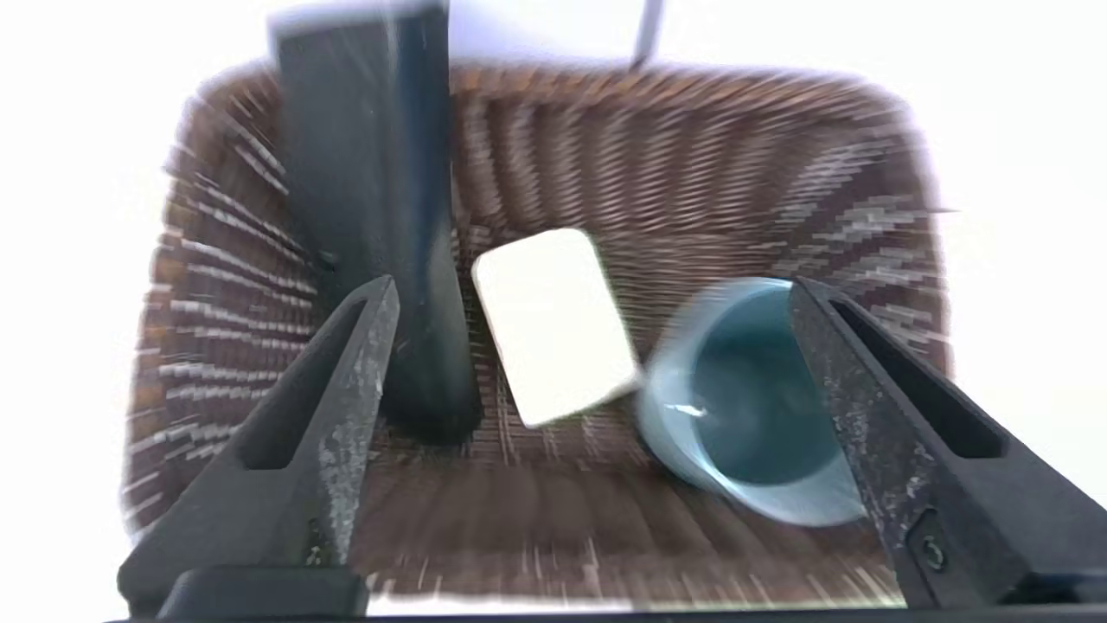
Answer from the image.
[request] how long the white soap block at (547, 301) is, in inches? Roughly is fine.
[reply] 4
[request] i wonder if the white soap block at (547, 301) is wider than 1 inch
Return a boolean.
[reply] True
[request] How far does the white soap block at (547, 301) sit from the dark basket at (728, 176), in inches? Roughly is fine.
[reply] 4
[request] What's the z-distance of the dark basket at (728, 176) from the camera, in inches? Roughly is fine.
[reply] 11
